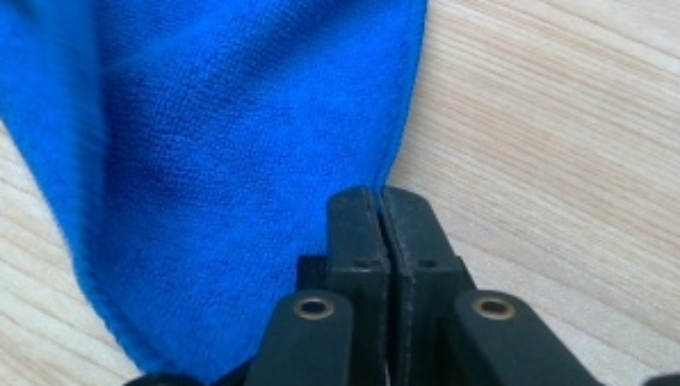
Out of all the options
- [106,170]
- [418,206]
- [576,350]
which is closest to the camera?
[418,206]

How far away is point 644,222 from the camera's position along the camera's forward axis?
0.130m

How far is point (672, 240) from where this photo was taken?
12.7 cm

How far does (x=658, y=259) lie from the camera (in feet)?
0.411

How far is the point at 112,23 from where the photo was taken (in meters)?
0.171

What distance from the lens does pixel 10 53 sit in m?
0.162

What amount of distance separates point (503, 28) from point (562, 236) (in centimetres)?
7.3

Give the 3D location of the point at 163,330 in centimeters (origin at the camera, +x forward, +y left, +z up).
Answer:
(10.5, 3.8, -2.9)

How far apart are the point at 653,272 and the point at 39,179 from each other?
0.532 feet

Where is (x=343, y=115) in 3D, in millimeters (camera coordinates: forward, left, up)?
(144, -1, 22)

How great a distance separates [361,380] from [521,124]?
0.098 metres

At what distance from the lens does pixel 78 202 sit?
4.90 inches

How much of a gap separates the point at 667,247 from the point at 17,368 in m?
0.165

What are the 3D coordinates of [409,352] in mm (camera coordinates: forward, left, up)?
(76, -11, -24)

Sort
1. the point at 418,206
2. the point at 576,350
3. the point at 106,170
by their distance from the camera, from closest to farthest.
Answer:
the point at 418,206 → the point at 576,350 → the point at 106,170

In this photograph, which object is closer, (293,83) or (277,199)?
(277,199)

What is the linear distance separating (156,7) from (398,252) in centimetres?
13.8

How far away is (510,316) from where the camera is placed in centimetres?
6.8

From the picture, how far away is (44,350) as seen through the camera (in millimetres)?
121

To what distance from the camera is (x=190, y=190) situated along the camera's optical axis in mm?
131

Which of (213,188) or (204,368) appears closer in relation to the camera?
(204,368)

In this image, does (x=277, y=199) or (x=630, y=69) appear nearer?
(x=277, y=199)

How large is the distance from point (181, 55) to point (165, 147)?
0.109 feet
